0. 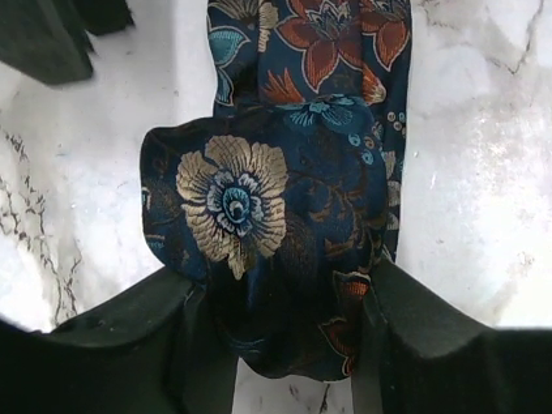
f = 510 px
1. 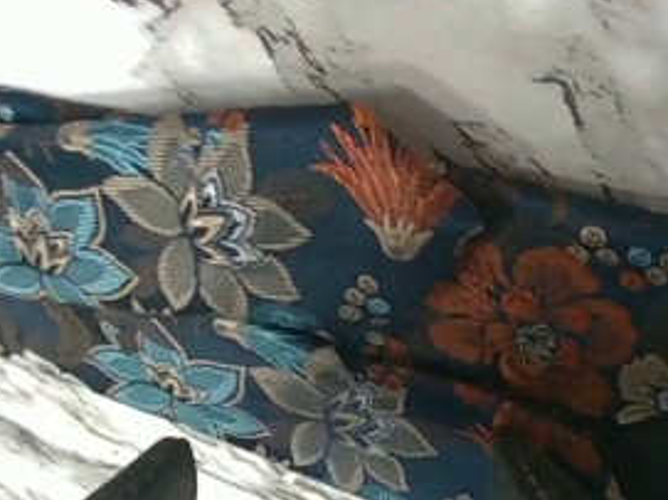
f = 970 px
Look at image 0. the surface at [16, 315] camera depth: 18 centimeters
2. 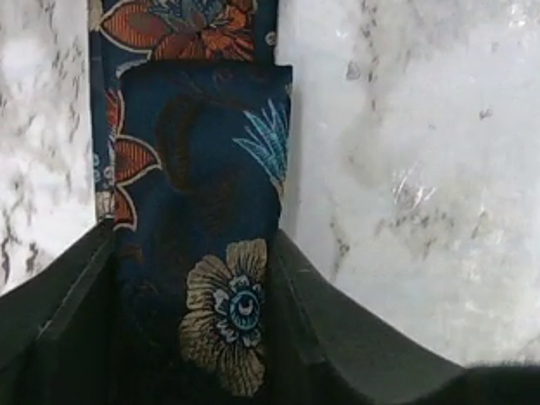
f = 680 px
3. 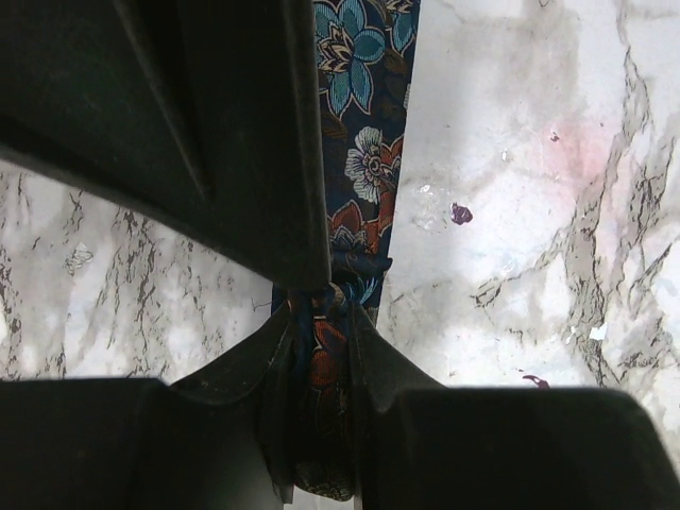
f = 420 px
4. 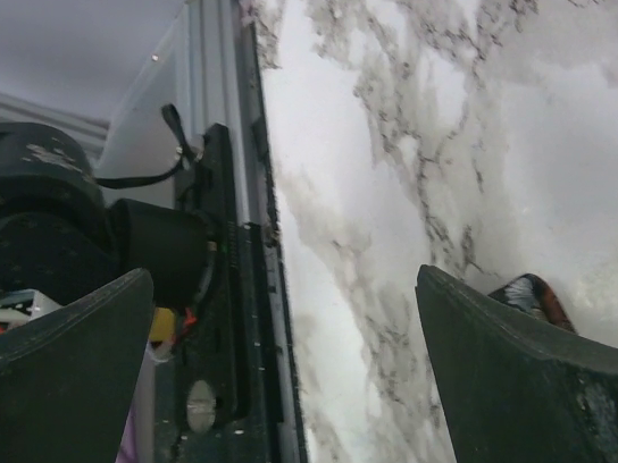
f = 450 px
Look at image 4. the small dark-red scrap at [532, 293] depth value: 14 centimeters
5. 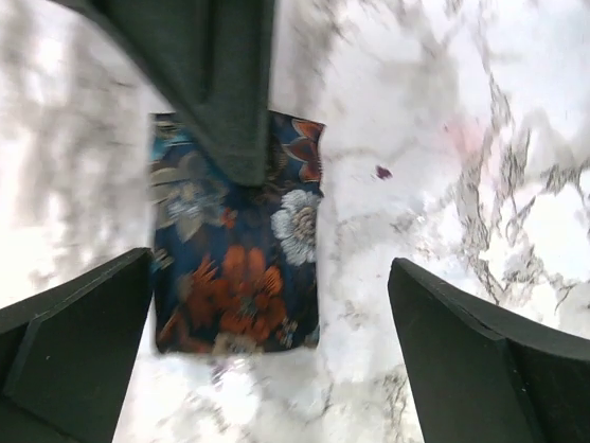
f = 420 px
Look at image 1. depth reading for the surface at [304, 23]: 13 centimeters
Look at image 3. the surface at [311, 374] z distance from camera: 12 centimeters
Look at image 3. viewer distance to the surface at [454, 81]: 16 centimeters
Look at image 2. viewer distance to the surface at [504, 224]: 15 centimeters
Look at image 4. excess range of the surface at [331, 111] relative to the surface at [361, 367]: 5 centimeters
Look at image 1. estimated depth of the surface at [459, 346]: 14 centimeters
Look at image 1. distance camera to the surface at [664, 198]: 11 centimeters
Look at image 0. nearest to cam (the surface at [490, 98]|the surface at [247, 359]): The surface at [247, 359]
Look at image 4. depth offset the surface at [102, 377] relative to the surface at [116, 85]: -41 centimeters
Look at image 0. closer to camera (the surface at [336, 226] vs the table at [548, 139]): The surface at [336, 226]
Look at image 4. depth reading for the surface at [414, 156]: 19 centimeters
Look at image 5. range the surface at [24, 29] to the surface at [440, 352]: 32 centimeters
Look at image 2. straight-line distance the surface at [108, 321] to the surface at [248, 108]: 5 centimeters
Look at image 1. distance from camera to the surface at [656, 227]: 11 centimeters
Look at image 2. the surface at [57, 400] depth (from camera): 9 centimeters
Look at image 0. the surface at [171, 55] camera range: 18 centimeters
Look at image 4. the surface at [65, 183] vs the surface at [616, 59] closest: The surface at [616, 59]
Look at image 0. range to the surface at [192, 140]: 11 centimeters
